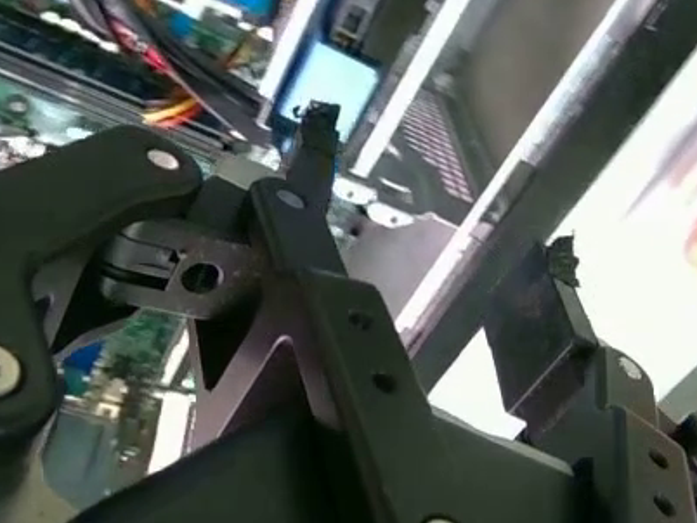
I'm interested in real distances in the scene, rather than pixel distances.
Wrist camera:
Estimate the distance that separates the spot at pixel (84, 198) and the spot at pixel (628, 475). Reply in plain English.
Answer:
It comes to 7.6 centimeters.
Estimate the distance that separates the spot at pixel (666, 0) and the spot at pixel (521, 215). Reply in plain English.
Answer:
It comes to 7.5 centimeters.
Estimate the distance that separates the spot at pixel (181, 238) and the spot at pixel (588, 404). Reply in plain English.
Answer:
It comes to 6.6 centimeters.
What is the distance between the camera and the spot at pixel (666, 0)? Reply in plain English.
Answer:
18.3 centimeters from the camera.
